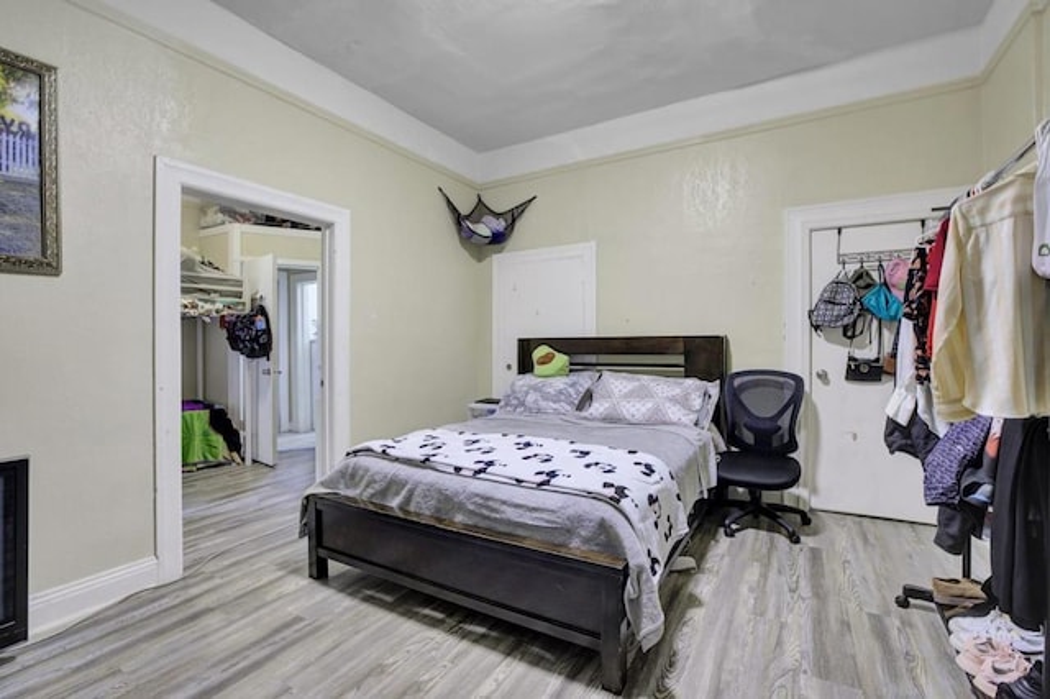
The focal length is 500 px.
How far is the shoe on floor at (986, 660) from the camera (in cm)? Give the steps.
Edge pixels: (955, 659), (1023, 656)
Physical span ≈ 23.6 cm
Apparent span = sqrt((1023 - 955)^2 + (659 - 656)^2) = 68 px
Distance from the camera = focal length * physical span / apparent span = 500 * 23.6 / 68 = 173.5 cm
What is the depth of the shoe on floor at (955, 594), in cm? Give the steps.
Edge pixels: (932, 592), (985, 593)
Physical span ≈ 22.8 cm
Apparent span = sqrt((985 - 932)^2 + (593 - 592)^2) = 53 px
Distance from the camera = focal length * physical span / apparent span = 500 * 22.8 / 53 = 215.1 cm
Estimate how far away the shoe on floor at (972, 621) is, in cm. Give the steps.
Edge pixels: (948, 627), (1003, 617)
Physical span ≈ 21.2 cm
Apparent span = sqrt((1003 - 948)^2 + (627 - 617)^2) = 56 px
Distance from the camera = focal length * physical span / apparent span = 500 * 21.2 / 56 = 189.3 cm
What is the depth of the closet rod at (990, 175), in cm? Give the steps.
Edge pixels: (947, 213), (1035, 141)
Physical span ≈ 32.9 cm
Apparent span = sqrt((1035 - 947)^2 + (213 - 141)^2) = 114 px
Distance from the camera = focal length * physical span / apparent span = 500 * 32.9 / 114 = 144.3 cm
